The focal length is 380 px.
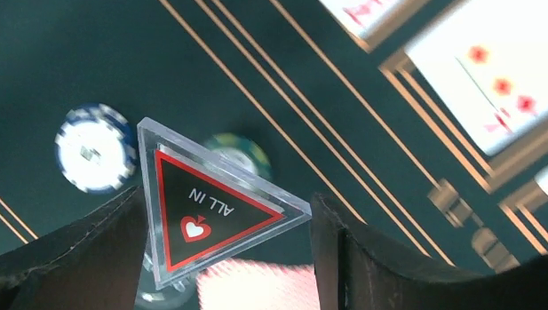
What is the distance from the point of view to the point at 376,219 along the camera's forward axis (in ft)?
0.663

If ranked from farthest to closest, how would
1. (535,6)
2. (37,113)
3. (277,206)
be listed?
(37,113), (535,6), (277,206)

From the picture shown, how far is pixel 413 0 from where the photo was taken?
7.12 inches

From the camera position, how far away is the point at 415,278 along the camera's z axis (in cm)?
6.4

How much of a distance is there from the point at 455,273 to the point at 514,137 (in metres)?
0.148

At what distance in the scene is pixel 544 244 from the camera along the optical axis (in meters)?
0.200

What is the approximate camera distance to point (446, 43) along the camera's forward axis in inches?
7.24

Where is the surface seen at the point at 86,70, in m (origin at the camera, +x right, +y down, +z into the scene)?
(-0.100, -0.045, 0.195)

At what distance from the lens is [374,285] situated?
75 mm

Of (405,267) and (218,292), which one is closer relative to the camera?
(405,267)

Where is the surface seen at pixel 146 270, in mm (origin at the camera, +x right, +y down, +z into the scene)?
(-73, 66, 213)

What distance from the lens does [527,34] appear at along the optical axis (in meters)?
0.181

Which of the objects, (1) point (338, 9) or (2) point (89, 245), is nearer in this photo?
(2) point (89, 245)

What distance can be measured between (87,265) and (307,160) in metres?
0.129

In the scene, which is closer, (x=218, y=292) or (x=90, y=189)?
(x=90, y=189)

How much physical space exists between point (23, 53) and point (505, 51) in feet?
0.796

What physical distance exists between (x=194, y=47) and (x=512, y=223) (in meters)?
0.182

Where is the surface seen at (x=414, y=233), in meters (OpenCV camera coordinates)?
(0.072, 0.040, 0.202)

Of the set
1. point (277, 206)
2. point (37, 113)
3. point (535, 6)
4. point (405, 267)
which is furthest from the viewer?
point (37, 113)

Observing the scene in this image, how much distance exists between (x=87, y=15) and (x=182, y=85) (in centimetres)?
6.2

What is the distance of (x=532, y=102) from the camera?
0.187 m

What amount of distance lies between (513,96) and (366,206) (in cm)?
8.6

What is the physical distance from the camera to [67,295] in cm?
7.6
